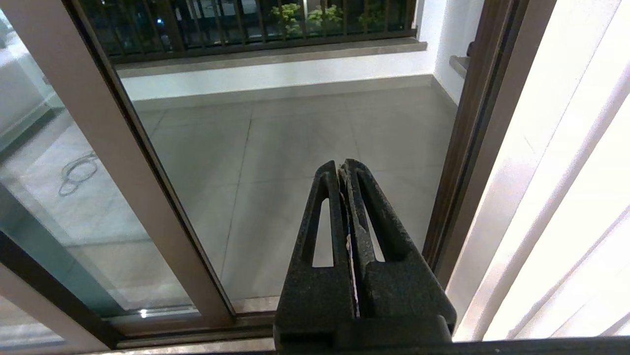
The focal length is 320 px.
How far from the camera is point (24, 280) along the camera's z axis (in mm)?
651

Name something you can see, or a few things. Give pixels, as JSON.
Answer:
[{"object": "white curtain", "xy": [566, 196]}, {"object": "jamb", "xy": [467, 148]}]
